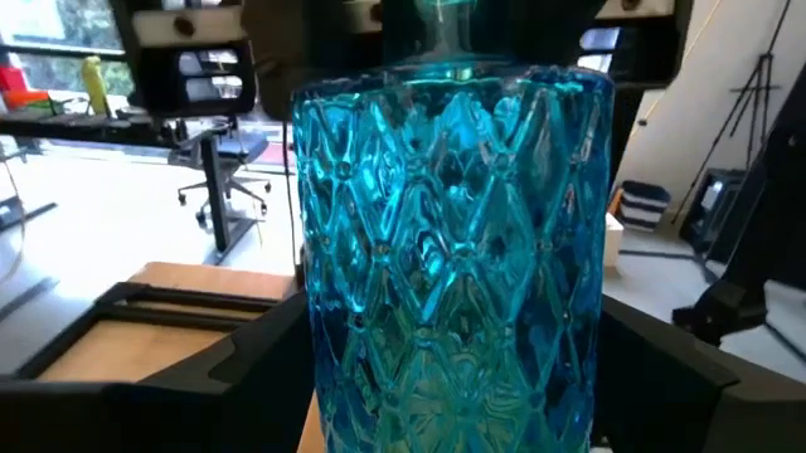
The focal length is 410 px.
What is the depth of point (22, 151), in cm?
291.5
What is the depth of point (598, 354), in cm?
8.7
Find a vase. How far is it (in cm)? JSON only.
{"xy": [455, 150], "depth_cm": 6.5}
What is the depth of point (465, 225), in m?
0.068
